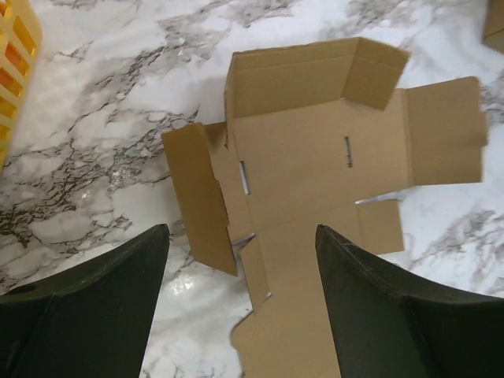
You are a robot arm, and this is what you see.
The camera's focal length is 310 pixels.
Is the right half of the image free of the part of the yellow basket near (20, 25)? yes
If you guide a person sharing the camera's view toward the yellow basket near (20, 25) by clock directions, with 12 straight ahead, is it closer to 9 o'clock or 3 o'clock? 9 o'clock
